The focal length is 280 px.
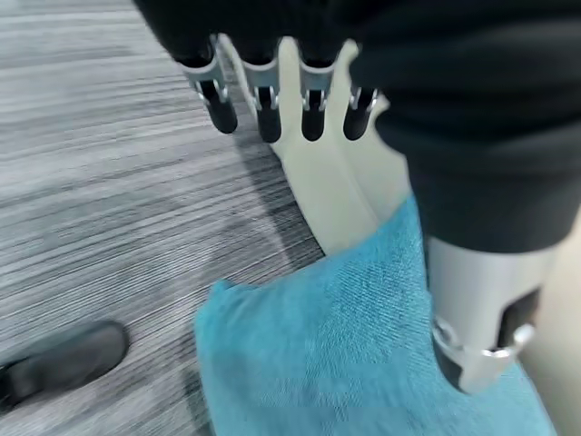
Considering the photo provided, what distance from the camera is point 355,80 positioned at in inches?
2.46

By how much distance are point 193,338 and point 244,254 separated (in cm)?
18.5

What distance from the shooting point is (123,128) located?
606 millimetres

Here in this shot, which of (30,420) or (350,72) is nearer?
(350,72)

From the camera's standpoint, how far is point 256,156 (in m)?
0.682

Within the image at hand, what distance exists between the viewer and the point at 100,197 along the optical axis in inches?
21.63

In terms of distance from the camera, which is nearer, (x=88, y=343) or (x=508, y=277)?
(x=508, y=277)

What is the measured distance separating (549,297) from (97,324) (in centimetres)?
59.7

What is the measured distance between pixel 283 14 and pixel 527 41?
0.048 metres

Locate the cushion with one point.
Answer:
[354,354]

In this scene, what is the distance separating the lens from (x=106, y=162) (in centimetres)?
57.4

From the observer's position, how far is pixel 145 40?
68.9 cm

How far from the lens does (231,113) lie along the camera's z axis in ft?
0.521

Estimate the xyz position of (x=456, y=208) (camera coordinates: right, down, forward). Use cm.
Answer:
(3.5, -0.6, 6.2)

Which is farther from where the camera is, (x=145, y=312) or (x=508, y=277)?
(x=145, y=312)

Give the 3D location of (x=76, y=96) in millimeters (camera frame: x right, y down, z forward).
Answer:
(-463, -290, 598)

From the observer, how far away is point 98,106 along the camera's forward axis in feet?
1.985

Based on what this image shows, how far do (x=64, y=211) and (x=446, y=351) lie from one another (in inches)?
25.47
